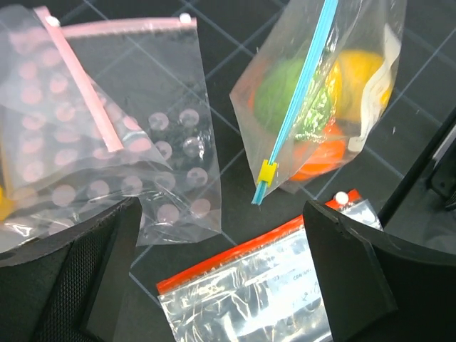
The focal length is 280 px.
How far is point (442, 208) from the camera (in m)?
0.351
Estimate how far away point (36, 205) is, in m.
0.312
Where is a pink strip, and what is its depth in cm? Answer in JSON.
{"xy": [147, 24], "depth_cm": 40.3}
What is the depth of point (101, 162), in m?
0.317
